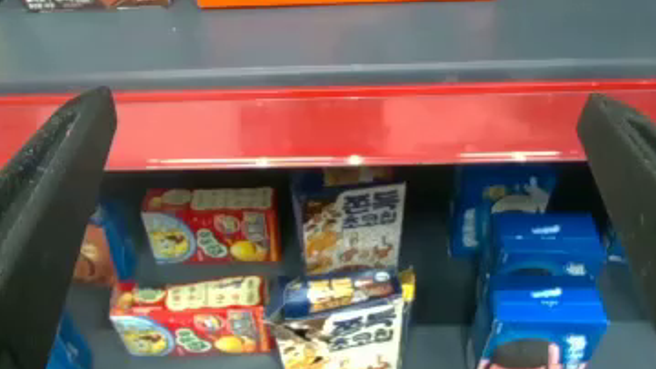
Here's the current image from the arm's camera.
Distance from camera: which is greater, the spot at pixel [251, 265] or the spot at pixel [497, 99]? The spot at pixel [251, 265].
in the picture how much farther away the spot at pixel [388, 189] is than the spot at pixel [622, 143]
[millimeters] Roughly 443 mm.
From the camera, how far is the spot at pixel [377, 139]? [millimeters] Roughly 312 mm.
